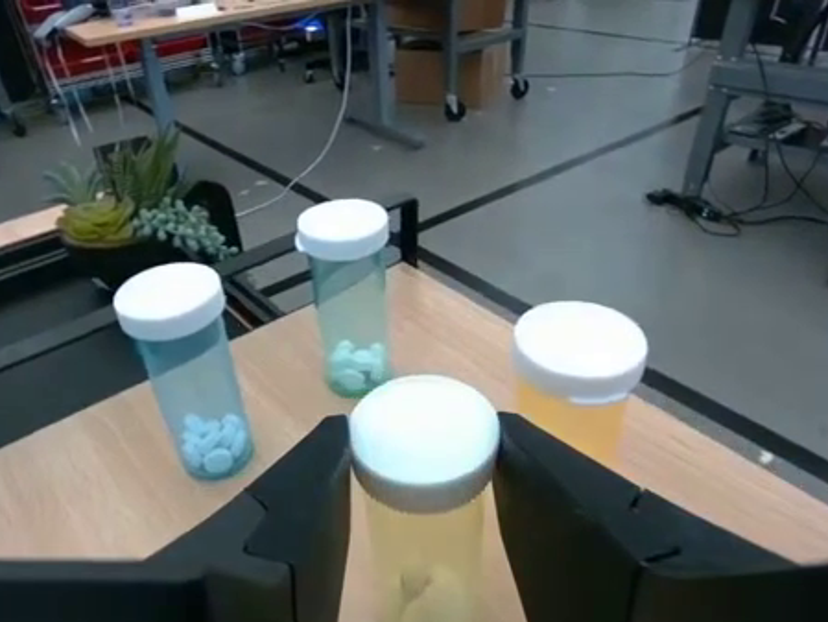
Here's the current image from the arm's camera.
Side to side, the width of the white bottle cap at pixel (581, 344) is about 2.6 cm.
Relative to the camera, the white bottle cap at pixel (581, 344) sits at a depth of 12.2 cm.
